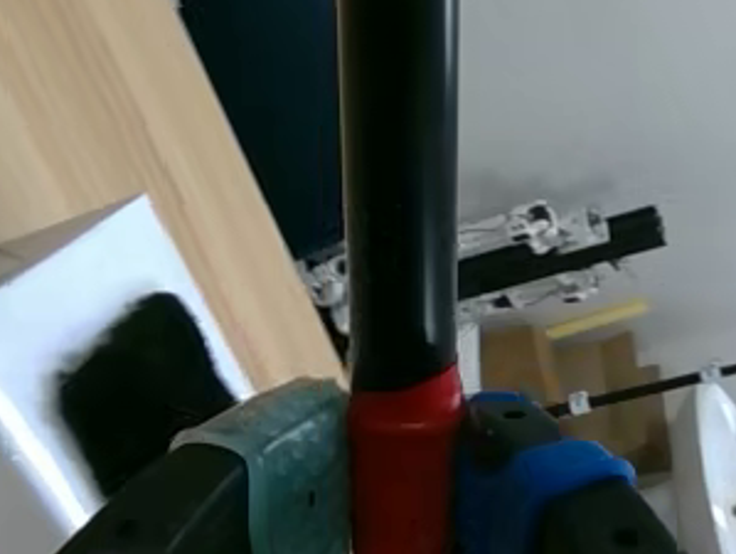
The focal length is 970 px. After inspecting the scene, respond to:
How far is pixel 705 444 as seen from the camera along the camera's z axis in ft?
6.75

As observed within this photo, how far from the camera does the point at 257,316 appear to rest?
547 mm

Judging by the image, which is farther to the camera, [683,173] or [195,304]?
[683,173]

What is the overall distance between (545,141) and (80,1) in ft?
4.70

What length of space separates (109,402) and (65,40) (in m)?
0.22

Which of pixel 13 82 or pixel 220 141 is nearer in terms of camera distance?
pixel 13 82

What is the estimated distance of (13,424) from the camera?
10.90 inches

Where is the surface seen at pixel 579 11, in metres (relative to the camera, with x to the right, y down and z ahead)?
(0.336, -0.418, 1.546)

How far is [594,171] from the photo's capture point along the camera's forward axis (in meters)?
1.91

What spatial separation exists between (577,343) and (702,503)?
0.61 m

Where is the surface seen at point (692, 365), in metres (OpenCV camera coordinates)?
(0.890, 0.238, 2.558)

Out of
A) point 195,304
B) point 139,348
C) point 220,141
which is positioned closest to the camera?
point 139,348

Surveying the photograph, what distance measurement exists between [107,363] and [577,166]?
1.68m

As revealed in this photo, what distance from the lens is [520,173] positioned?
1922mm

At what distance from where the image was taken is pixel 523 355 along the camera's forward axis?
2.36m

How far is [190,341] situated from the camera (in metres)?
0.34

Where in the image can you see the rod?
(400, 134)

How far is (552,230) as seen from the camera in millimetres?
1801
